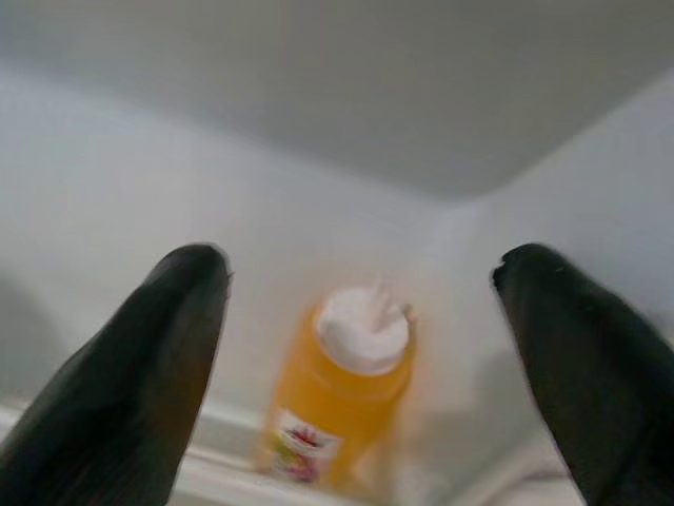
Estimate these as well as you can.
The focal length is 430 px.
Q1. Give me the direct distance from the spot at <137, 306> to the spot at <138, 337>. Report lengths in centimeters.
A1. 0.8cm

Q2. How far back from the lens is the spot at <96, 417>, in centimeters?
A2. 5.4cm

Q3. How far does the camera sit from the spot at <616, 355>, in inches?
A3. 2.5in

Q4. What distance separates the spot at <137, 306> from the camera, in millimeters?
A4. 70mm

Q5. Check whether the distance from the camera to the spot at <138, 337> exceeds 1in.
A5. yes

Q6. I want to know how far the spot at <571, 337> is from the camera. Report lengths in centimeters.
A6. 7.3cm

